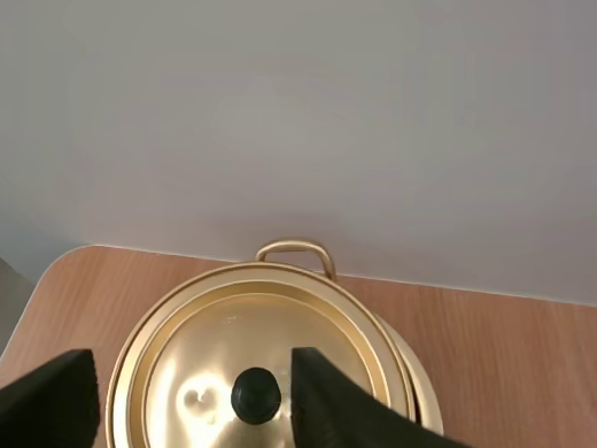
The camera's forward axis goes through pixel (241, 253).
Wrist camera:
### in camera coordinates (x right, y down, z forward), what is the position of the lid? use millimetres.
-22, 105, 243

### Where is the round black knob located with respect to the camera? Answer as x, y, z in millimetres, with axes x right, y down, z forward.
7, 75, 236

